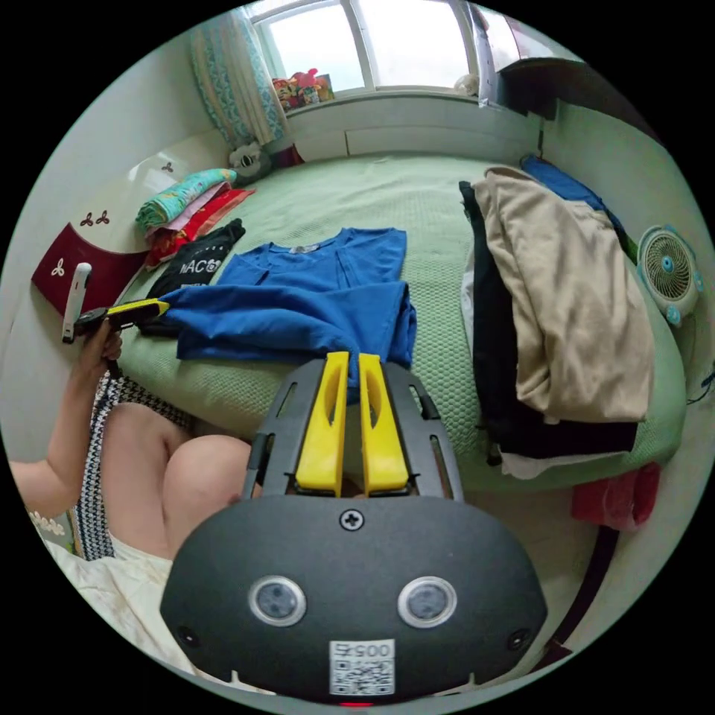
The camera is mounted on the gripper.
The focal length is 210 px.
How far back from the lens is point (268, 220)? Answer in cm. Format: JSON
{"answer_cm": 57}
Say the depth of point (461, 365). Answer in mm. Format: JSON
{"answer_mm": 242}
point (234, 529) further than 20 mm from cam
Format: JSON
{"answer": true}
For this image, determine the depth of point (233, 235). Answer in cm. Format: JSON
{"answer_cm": 50}
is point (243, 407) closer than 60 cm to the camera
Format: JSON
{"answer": true}
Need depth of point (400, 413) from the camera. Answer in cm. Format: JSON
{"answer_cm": 8}
